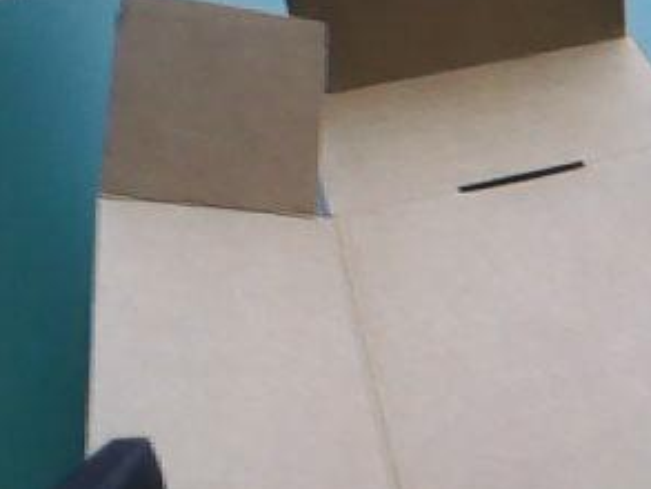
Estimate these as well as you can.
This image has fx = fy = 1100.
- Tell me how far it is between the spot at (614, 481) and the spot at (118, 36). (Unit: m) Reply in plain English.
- Taking depth into account, the spot at (614, 481) and the spot at (118, 36) are 0.281m apart.
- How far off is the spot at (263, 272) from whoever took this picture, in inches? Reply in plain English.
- In this image, the depth of the spot at (263, 272) is roughly 19.2in.
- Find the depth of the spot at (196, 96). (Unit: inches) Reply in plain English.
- From the lens, the spot at (196, 96) is about 19.6in away.
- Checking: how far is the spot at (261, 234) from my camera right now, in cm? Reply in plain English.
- The spot at (261, 234) is at a depth of 51.0cm.
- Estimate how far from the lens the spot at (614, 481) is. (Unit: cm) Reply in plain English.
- The estimated depth of the spot at (614, 481) from the camera is 37.0cm.
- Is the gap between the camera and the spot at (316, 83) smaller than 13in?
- No
